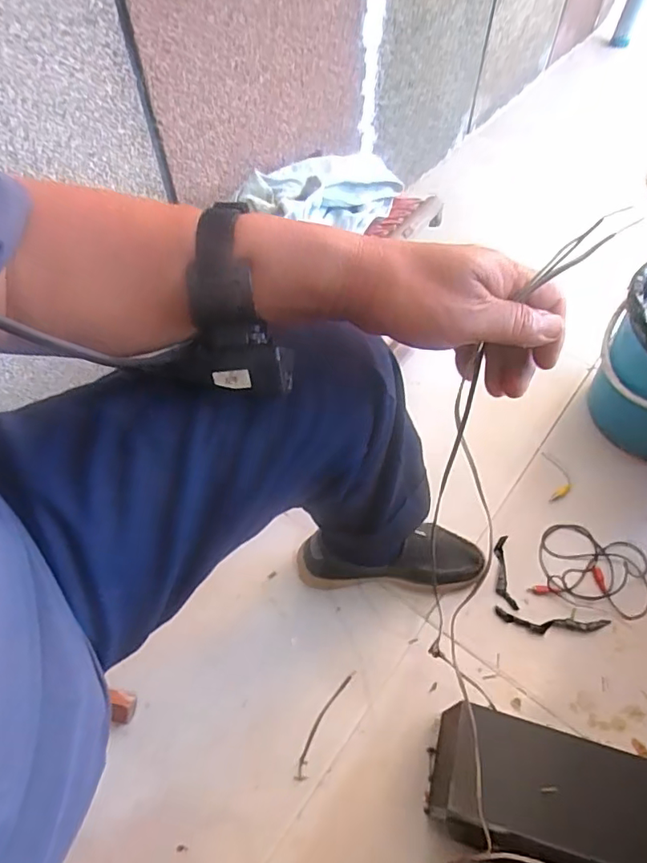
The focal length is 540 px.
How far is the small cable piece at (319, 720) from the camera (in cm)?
69.8
